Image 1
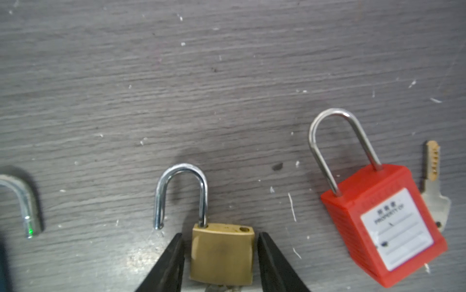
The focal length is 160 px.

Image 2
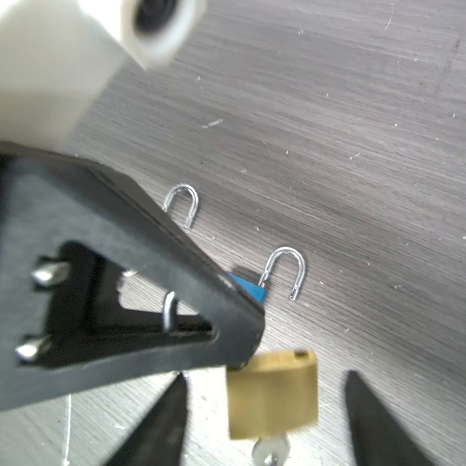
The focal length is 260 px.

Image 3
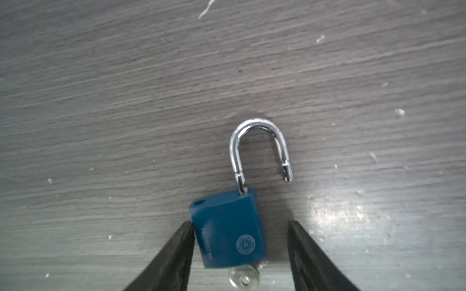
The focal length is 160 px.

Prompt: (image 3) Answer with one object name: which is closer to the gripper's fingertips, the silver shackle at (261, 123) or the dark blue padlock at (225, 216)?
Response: dark blue padlock

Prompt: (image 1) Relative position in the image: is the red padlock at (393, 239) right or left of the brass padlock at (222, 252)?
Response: right

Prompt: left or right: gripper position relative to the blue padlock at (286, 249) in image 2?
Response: left

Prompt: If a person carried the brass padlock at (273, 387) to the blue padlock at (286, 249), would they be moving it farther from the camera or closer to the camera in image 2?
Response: farther

